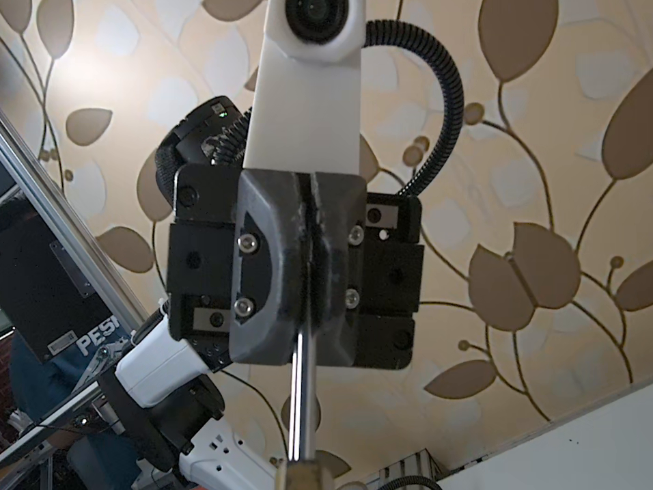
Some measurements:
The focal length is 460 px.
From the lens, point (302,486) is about 3 inches away.
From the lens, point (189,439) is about 18 inches away.
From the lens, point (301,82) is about 7 inches away.
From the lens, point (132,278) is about 30 inches away.
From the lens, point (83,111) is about 28 inches away.
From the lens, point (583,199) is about 26 inches away.
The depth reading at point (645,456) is 21 inches.
